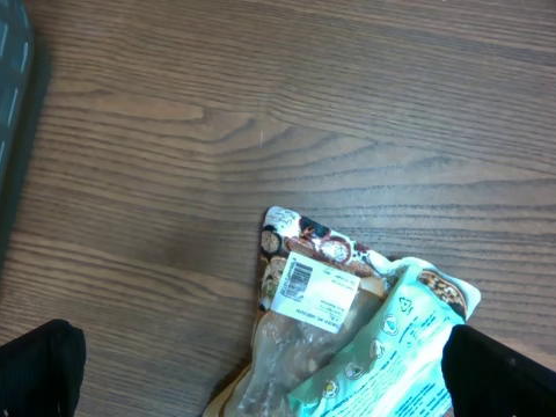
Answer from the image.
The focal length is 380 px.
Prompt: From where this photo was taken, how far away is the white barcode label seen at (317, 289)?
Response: About 240 mm.

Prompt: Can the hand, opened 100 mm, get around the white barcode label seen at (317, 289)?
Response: Yes.

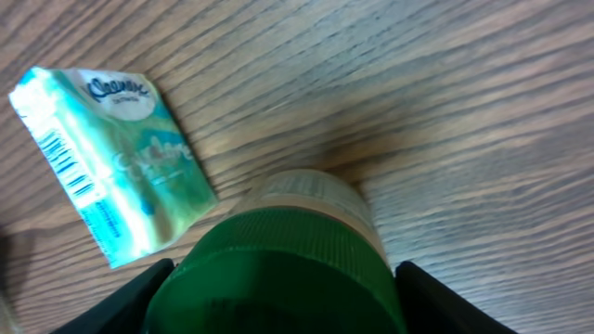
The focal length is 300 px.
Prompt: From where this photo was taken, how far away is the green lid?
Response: About 63 mm.

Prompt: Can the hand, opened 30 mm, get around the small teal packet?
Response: No.

